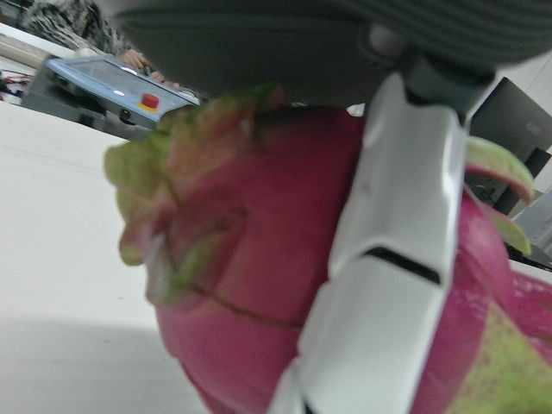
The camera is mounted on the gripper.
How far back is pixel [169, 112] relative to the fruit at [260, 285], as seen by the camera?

2.3 centimeters

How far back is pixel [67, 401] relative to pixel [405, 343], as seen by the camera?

16.8 centimeters

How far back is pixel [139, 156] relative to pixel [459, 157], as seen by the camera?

3.1 centimeters

